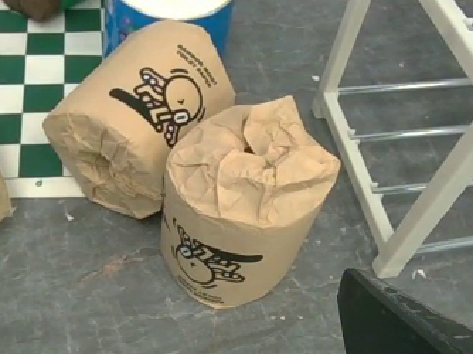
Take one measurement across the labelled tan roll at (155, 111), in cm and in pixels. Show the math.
Actual size ≈ 14.5 cm
Endpoints: (79, 184), (216, 54)
Size in pixels = √((216 − 79)² + (184 − 54)²) = 189 px
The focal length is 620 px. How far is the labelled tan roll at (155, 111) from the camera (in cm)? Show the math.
Depth = focal length × actual size / size in pixels = 620 × 14.5 / 189 = 47.6 cm
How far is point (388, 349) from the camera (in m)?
0.12
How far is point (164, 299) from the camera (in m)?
0.46
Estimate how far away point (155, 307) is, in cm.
45.6
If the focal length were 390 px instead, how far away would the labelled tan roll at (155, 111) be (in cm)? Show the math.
Depth = focal length × actual size / size in pixels = 390 × 14.5 / 189 = 29.9 cm
